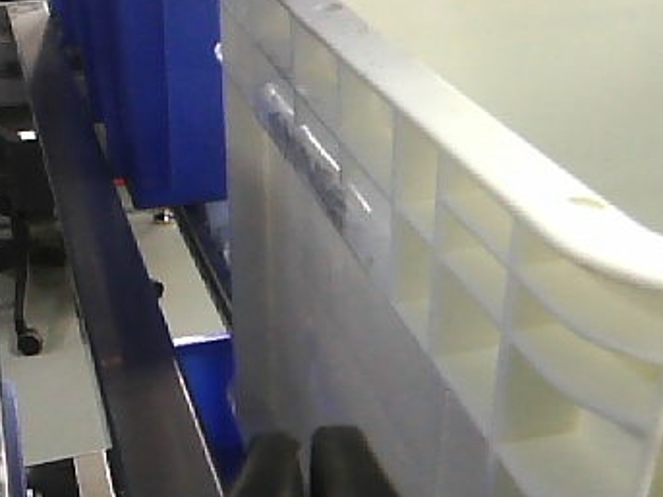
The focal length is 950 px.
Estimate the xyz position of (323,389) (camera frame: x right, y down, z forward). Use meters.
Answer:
(-0.002, 0.043, 0.293)

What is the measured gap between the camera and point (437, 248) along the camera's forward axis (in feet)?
0.603

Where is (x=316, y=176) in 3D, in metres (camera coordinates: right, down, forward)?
(-0.004, -0.019, 0.261)

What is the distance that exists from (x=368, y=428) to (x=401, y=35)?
19.3 centimetres

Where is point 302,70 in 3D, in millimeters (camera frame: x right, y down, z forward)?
(-8, -47, 256)

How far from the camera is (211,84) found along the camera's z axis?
1.909ft

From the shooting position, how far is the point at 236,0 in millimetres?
314

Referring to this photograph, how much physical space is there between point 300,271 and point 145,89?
315 mm

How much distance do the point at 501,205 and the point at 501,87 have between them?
0.900ft

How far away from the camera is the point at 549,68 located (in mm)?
420

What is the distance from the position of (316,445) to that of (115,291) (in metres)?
0.394

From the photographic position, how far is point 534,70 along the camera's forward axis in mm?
418

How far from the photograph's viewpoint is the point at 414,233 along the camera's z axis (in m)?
0.200

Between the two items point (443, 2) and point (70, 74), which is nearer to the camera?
point (443, 2)

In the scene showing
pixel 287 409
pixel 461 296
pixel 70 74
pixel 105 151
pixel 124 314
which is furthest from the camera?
pixel 70 74

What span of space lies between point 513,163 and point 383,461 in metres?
0.109

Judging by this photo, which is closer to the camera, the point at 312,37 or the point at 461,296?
the point at 461,296

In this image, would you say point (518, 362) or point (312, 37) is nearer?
point (518, 362)

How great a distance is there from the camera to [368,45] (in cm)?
22.0

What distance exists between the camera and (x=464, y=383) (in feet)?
0.606

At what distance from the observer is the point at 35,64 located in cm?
81.3

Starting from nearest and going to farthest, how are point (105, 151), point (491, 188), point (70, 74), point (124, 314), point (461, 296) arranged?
point (491, 188) → point (461, 296) → point (124, 314) → point (105, 151) → point (70, 74)

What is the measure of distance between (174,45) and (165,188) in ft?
0.309
